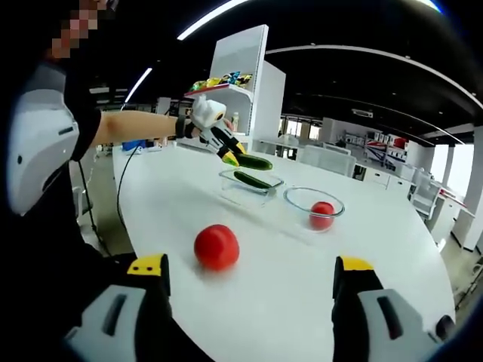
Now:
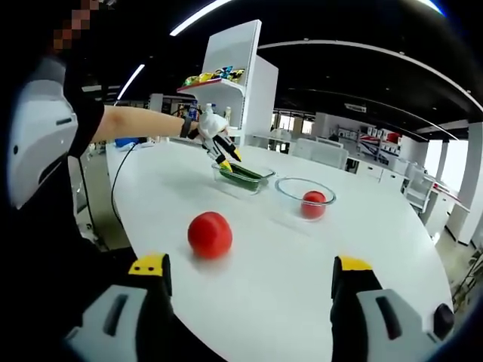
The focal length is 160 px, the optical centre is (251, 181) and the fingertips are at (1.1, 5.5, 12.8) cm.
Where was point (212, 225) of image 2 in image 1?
[219, 238]
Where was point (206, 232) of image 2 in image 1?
[213, 245]
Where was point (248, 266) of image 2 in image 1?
[254, 279]
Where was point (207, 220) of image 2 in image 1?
[214, 233]
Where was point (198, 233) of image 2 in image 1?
[204, 246]
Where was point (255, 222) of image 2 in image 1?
[262, 234]
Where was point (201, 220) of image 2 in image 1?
[208, 233]
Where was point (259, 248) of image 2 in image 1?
[266, 261]
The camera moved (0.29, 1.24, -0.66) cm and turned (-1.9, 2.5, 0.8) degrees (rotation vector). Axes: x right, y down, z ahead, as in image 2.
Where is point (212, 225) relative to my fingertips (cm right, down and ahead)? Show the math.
In image 1: (219, 238)
Lens distortion: small
With the camera's turn undone = (219, 238) rotated by (1.9, -2.5, -0.8) degrees = (213, 233)
Disparity in y = 233 - 225 = 8 px, too small to triangulate
Estimated depth ~ 23.0 cm
Right of the camera ~ -5.9 cm
Down from the camera ~ 6.8 cm
From the fingertips = (right, down, depth) - fingertips = (-5.9, 6.8, 23.0) - (1.1, 5.5, 12.8) = (-7.0, 1.3, 10.2) cm
Between the fingers? no
